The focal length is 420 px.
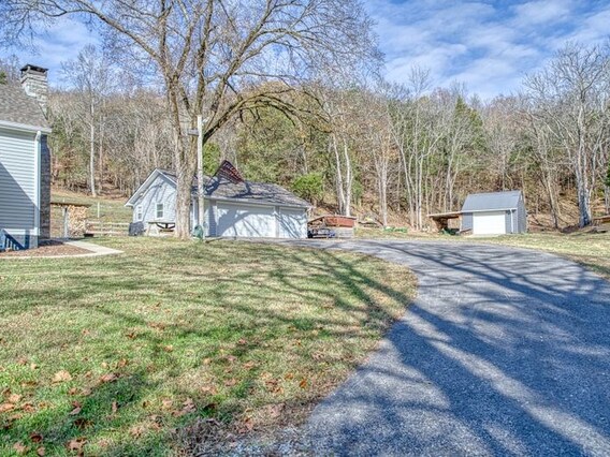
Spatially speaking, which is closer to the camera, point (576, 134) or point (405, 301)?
point (405, 301)

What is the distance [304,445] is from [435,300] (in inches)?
164

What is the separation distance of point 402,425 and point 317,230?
21528 millimetres

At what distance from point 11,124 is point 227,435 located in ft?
41.9

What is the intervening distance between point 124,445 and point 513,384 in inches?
118

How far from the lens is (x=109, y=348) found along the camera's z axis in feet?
13.9

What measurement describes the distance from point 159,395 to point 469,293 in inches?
199

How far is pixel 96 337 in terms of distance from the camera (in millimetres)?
4515

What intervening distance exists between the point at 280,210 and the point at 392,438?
20879 millimetres

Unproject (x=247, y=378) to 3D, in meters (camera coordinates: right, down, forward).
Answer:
(-0.49, 1.29, 3.66)

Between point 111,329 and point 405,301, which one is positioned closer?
point 111,329

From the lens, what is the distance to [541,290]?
676 cm

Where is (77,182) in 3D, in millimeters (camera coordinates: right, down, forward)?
(-21510, -4330, 40808)

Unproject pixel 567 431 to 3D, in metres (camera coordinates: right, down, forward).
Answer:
(1.73, 1.34, 2.74)

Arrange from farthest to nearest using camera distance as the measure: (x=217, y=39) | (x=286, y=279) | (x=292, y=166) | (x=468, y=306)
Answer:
(x=292, y=166), (x=217, y=39), (x=286, y=279), (x=468, y=306)

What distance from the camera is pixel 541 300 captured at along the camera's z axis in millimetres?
6099

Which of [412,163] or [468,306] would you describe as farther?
[412,163]

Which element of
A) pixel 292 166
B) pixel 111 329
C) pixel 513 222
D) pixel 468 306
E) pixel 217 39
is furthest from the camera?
pixel 292 166

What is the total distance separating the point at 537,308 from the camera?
574 cm

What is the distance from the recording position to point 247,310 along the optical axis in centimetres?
572

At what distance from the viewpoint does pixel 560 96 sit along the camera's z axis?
2969 cm

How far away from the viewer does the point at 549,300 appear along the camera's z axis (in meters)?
6.09

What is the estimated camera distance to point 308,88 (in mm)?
15495
